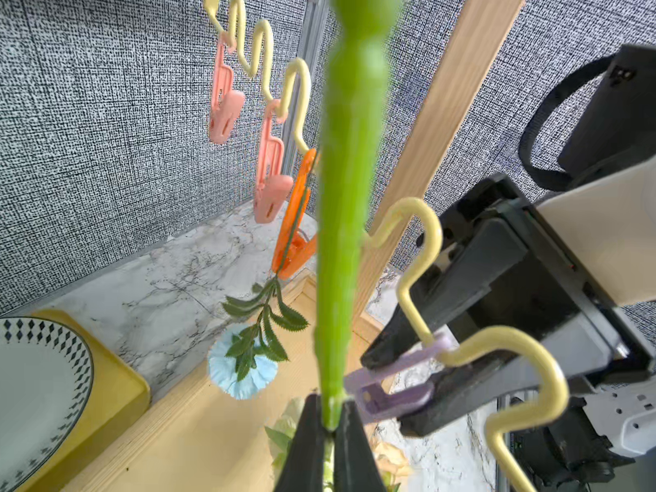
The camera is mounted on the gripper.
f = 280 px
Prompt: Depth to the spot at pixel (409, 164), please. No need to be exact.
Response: About 13 inches.

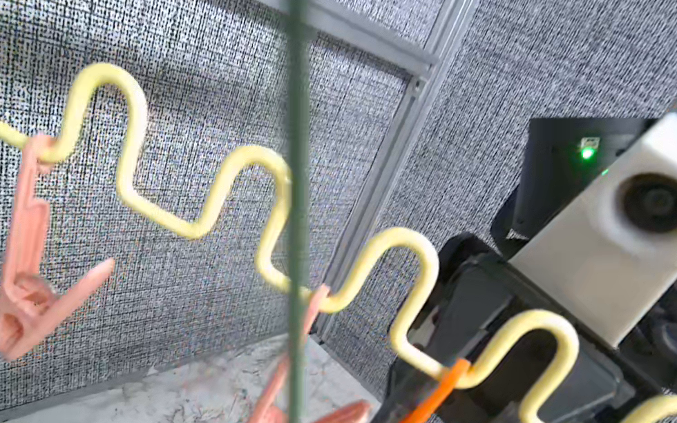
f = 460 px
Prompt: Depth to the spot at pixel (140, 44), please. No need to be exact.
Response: About 17 inches.

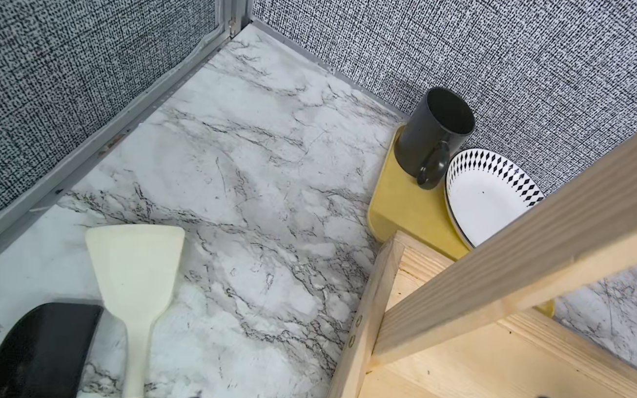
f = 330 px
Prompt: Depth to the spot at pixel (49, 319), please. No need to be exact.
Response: About 11 inches.

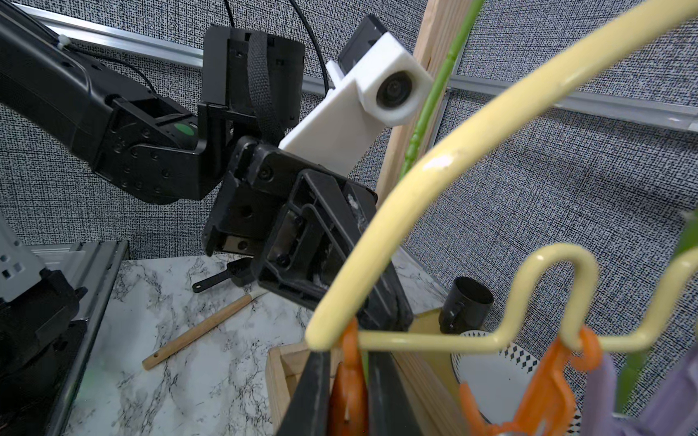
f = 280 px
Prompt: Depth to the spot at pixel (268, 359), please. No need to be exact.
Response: About 16 inches.

